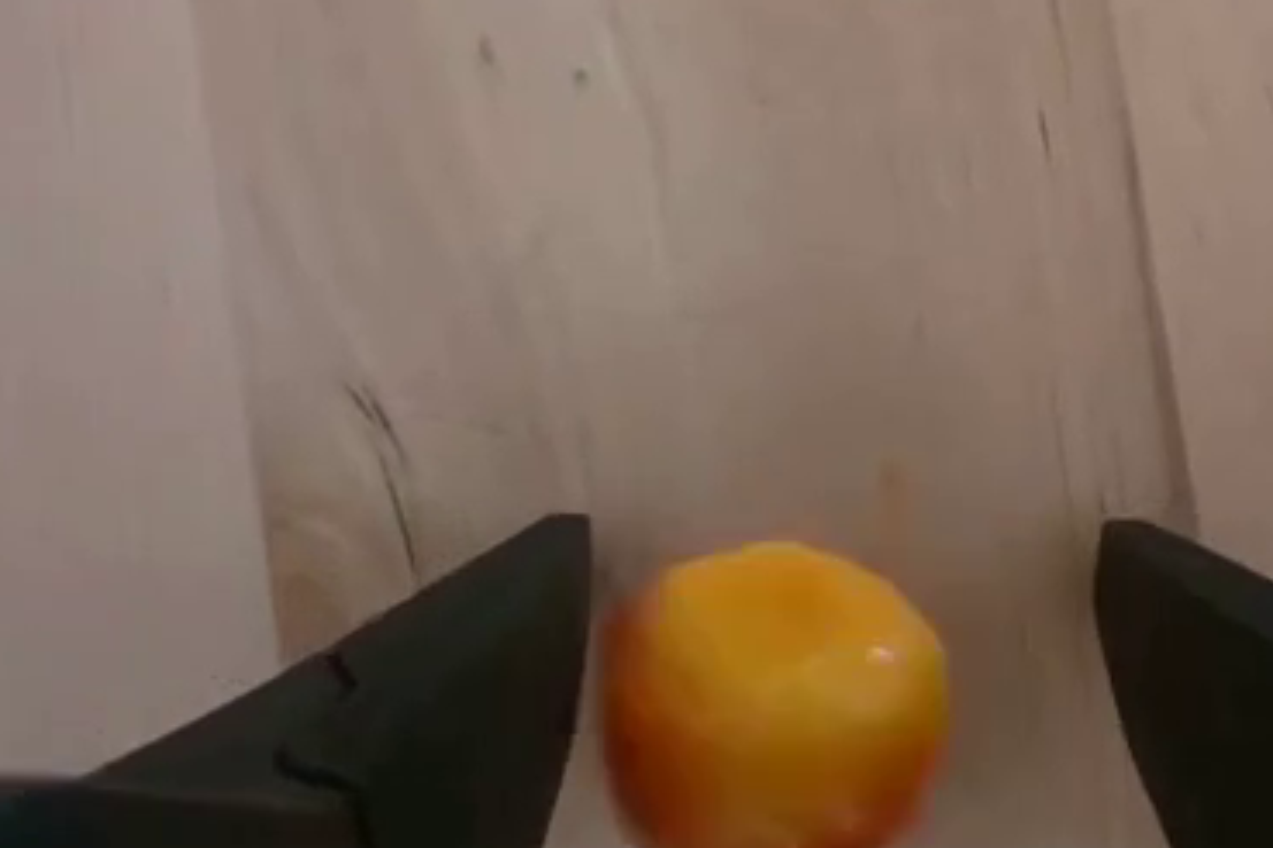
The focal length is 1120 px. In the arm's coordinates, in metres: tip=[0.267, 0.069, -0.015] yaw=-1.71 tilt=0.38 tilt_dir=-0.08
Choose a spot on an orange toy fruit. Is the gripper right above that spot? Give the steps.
Orange toy fruit: pixel (771, 708)
Going straight down, the gripper lands at: (866, 558)
Offset right in the picture ≈ -0.009 m
Offset up in the picture ≈ -0.008 m
Picture right, in the arm's axes = (cos(yaw), sin(yaw)) = (cos(-1.71), sin(-1.71)) = (-0.139, -0.990)
Picture up, in the arm's axes = (-sin(yaw), cos(yaw)) = (0.990, -0.139)
Move = offset right × picture right + offset up × picture up = -0.009 × (-0.139, -0.990) + (-0.008) × (0.990, -0.139) = (-0.007, 0.010) m
Target = tip + move = (0.267, 0.069) + (-0.007, 0.010) = (0.260, 0.079) m
Length of the move = √((-0.007)² + 0.010²) = 0.012 m
Lined up (within 0.02 m)? 0.012 < 0.02, so yes
